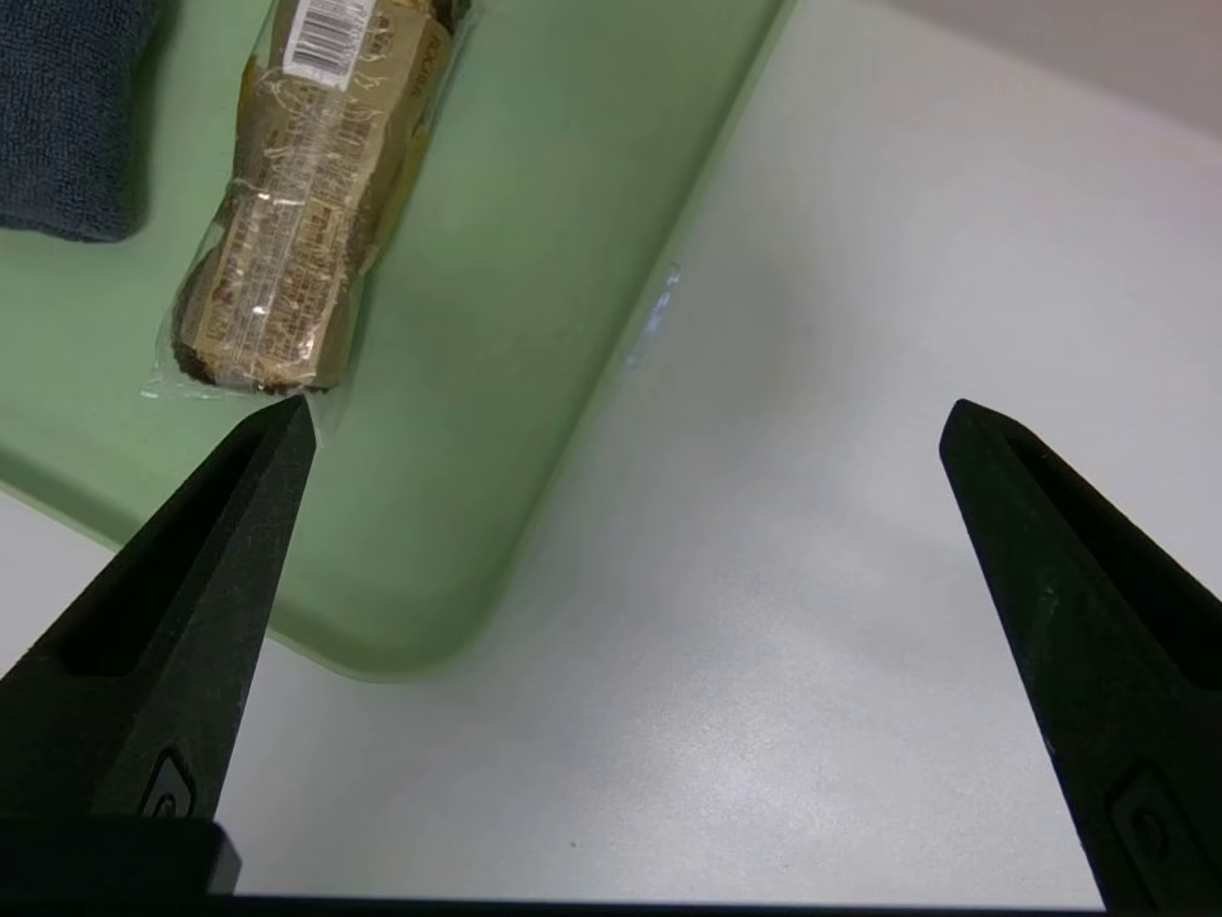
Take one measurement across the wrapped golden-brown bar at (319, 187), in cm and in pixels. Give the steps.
True size ≈ 4.3 cm
Edge pixels: (233, 160), (401, 214)
Size in the image = √((401 − 233)² + (214 − 160)²) = 176 px
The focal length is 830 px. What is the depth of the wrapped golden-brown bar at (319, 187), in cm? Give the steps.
Depth = focal length × true size ÷ size in the image = 830 × 4.3 ÷ 176 = 20.3 cm
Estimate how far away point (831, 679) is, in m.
0.224
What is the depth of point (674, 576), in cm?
22.8
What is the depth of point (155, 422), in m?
0.242
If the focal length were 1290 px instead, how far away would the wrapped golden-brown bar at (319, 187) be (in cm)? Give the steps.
Depth = focal length × true size ÷ size in the image = 1290 × 4.3 ÷ 176 = 31.5 cm
